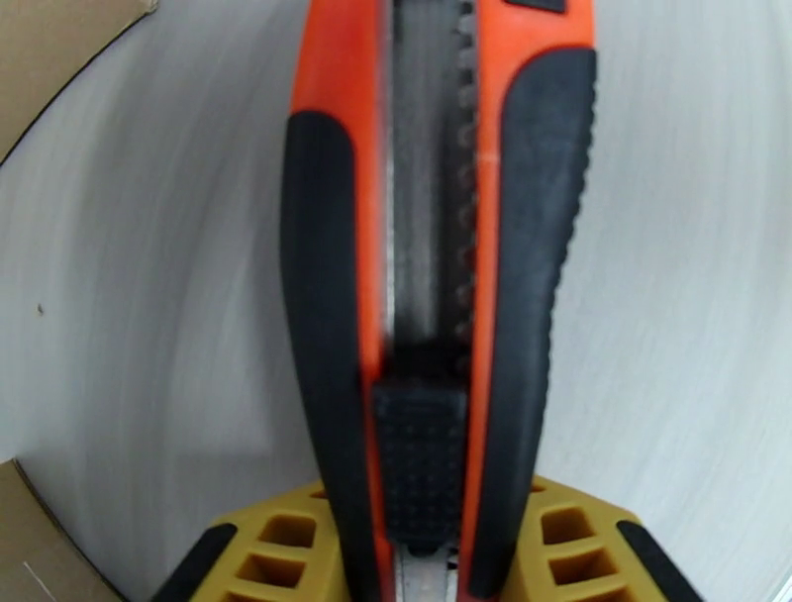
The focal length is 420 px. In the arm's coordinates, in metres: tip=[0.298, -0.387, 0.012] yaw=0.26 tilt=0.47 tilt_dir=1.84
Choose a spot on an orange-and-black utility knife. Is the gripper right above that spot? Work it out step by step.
Orange-and-black utility knife: pixel (439, 139)
Going straight down, the gripper lands at: (430, 492)
Offset right in the image ≈ 0.000 m
Offset up in the image ≈ 0.070 m
Image right, in the arm's axes = (cos(yaw), sin(yaw)) = (cos(0.26), sin(0.26)) = (0.966, 0.257)
Image up, in the arm's axes = (-sin(yaw), cos(yaw)) = (-0.257, 0.966)
Move = offset right × image right + offset up × image up = 0.000 × (0.966, 0.257) + 0.070 × (-0.257, 0.966) = (-0.018, 0.068) m
New position = tip + move = (0.298, -0.387) + (-0.018, 0.068) = (0.280, -0.319) m
Distance to move = √((-0.018)² + 0.068²) = 0.070 m
Lined up (within 0.02 m)? 0.070 ≥ 0.02, so no
